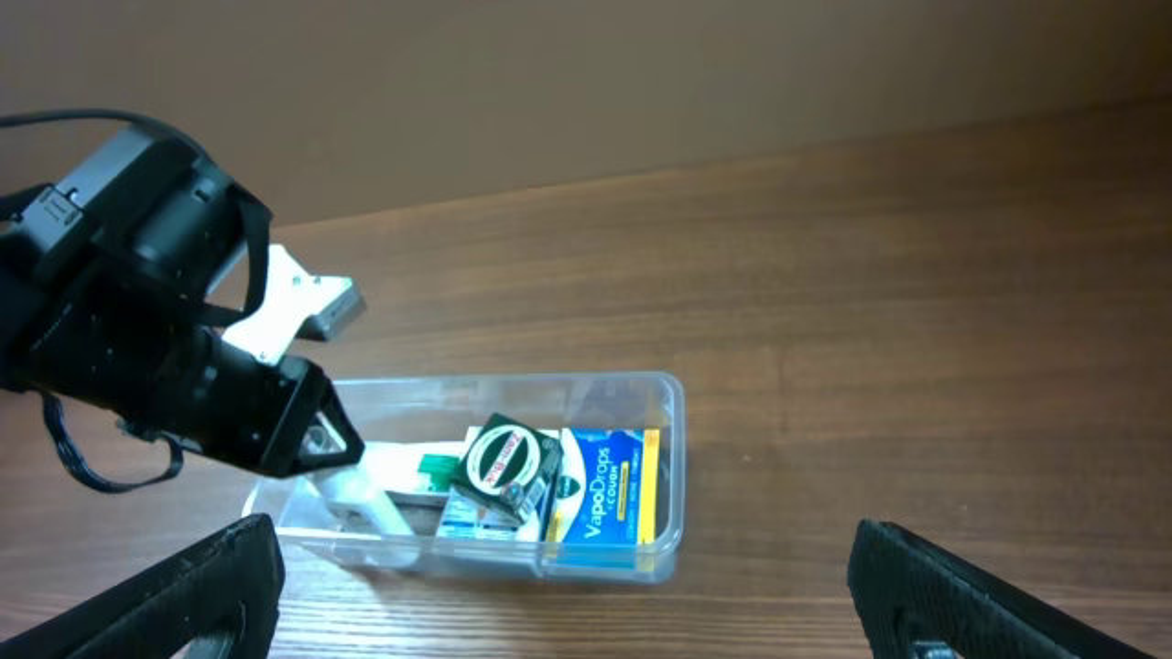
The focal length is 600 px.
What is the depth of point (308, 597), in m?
0.478
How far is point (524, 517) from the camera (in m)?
0.430
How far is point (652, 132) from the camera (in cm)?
69.9
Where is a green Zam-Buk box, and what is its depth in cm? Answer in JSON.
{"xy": [506, 469], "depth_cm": 43.4}
